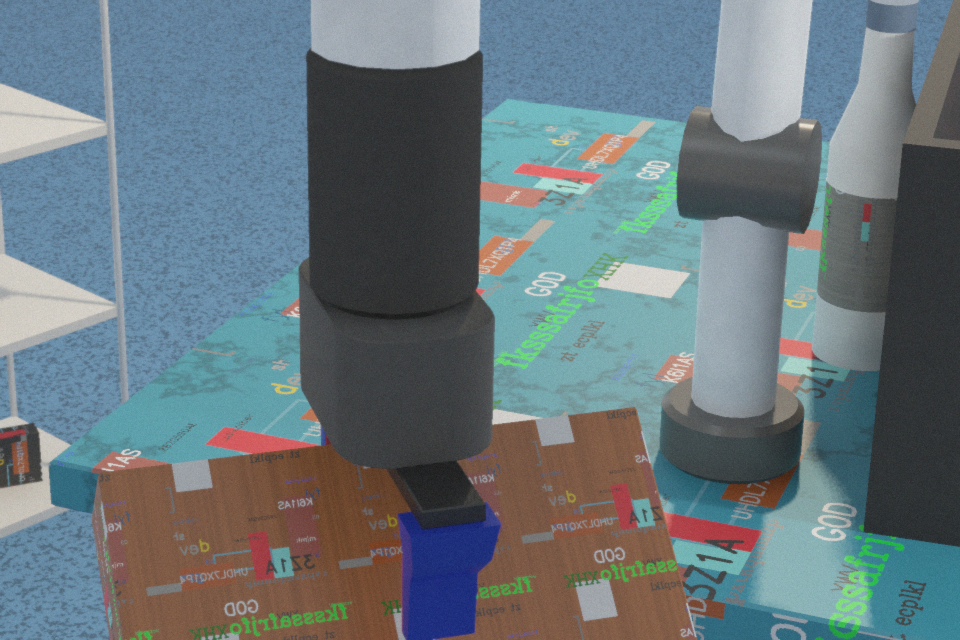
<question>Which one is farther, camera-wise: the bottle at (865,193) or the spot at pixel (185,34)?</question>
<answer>The spot at pixel (185,34)</answer>
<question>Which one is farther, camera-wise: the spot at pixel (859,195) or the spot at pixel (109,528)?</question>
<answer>The spot at pixel (859,195)</answer>
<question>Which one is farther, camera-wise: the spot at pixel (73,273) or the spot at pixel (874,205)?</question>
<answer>The spot at pixel (73,273)</answer>
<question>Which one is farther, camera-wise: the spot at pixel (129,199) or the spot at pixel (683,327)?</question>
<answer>The spot at pixel (129,199)</answer>
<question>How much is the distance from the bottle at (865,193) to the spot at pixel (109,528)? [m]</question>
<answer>~0.75 m</answer>
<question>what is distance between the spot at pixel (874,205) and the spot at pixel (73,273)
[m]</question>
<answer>~2.32 m</answer>
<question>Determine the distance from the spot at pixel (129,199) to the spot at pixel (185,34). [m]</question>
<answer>~1.06 m</answer>
